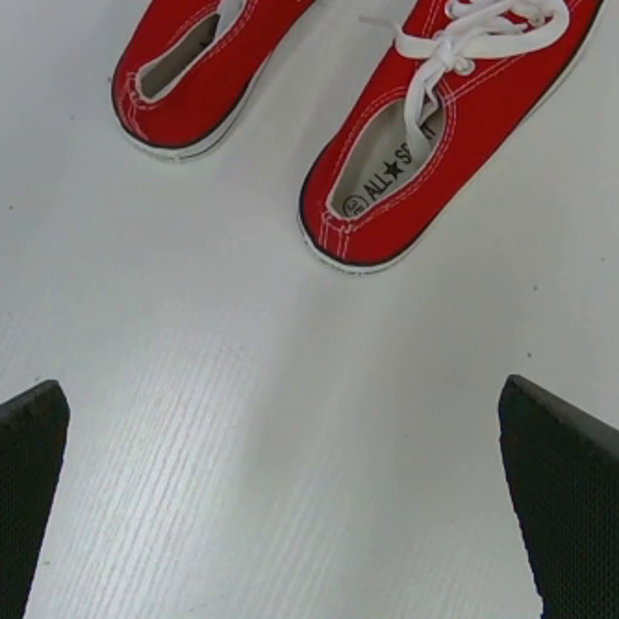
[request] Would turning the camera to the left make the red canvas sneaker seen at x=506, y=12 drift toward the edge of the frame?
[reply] yes
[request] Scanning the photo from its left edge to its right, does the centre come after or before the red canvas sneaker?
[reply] before
